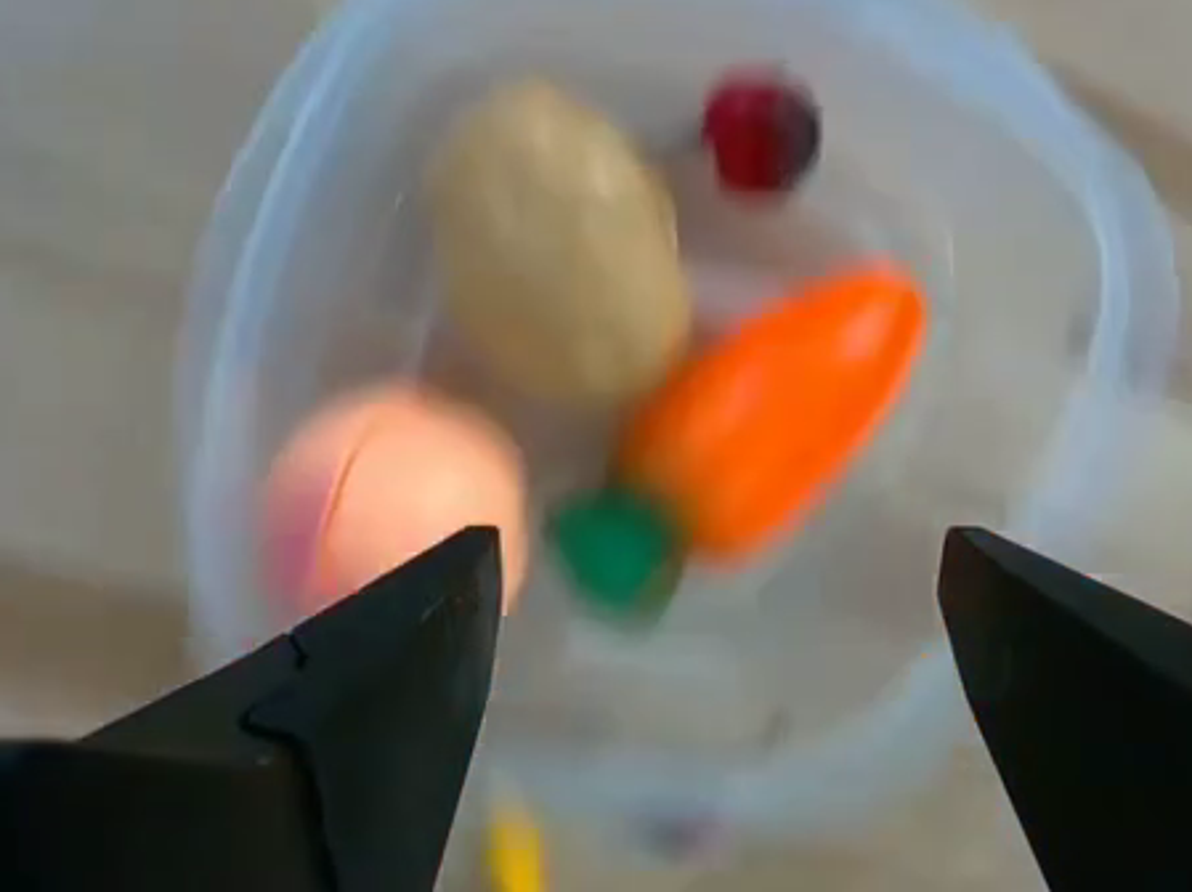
Which side of the tan potato, right or left as the camera sees it, would you poke so that it slides closer to the orange carrot? Answer: Left
If crop_x is updated from the red cherry at column 760, row 128's center x to the tan potato's center x, does the crop move toward the right or left? Answer: Left
To put the orange carrot at the image centre by turning the camera, should the camera turn right or left? Answer: Right
